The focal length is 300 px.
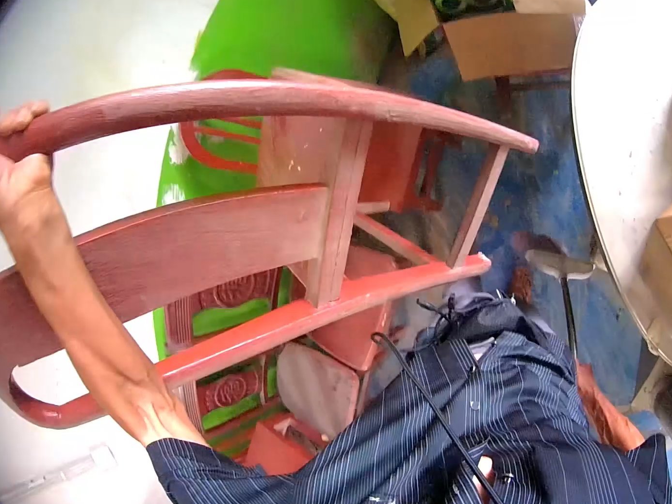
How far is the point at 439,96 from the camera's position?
3.850 feet

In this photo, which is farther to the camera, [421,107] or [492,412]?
[421,107]

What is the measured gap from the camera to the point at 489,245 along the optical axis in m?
1.141

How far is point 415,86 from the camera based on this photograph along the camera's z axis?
117.4 cm

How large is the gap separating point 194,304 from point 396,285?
700 mm

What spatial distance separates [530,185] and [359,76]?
3.034 ft

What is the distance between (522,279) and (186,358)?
3.870 ft

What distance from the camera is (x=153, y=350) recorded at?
828 mm

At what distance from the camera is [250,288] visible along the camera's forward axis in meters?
1.041

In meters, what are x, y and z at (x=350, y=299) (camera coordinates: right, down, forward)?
(0.021, 0.070, 0.439)

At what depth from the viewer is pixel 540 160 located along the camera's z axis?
0.975m

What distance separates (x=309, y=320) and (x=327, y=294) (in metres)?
0.046

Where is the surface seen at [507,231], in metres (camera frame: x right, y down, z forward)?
(0.708, -0.093, 1.092)

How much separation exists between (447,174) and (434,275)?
2.734ft

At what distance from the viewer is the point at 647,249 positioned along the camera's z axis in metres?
0.328

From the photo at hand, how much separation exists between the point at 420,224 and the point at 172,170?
0.994 meters

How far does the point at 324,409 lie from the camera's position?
3.796 feet

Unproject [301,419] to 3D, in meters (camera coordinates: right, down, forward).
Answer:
(-0.191, 0.775, 1.239)

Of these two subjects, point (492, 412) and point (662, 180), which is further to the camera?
point (662, 180)

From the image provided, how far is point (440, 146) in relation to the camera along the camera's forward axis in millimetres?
1098
